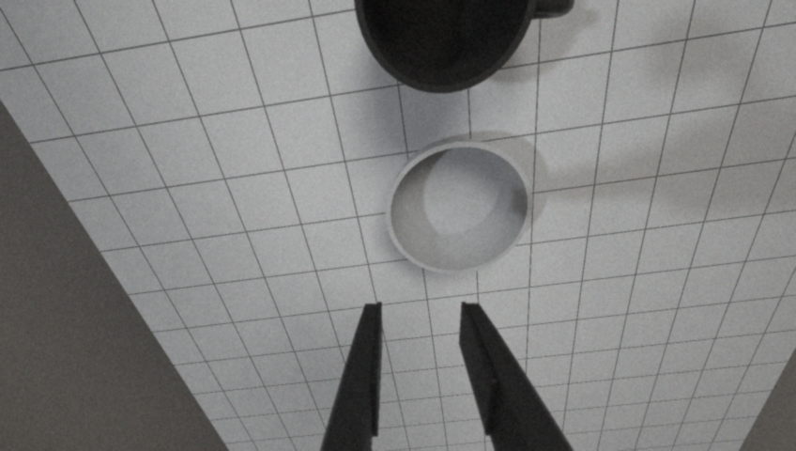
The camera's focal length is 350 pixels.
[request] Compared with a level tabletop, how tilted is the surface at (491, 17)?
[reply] 87°
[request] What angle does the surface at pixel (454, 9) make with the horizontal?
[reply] 0°
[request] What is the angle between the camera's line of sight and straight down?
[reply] 28°
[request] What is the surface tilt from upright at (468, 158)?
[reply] 90°
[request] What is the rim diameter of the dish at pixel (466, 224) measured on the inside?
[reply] 9.4 centimetres
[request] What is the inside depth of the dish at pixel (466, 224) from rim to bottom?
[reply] 4.1 centimetres
